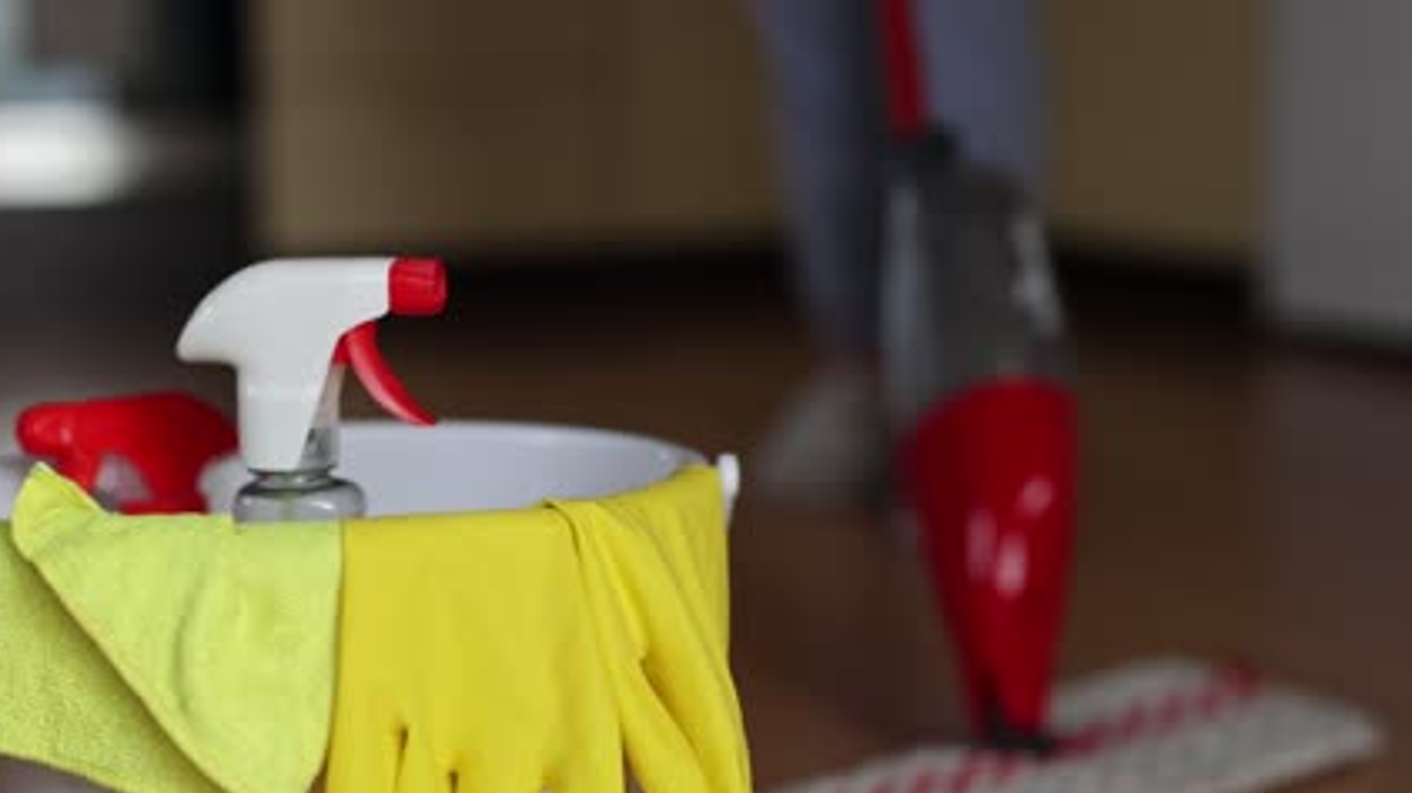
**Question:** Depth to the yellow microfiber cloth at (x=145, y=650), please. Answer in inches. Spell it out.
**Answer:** Forty-four inches

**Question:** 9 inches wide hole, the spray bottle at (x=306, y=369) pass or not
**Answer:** Yep

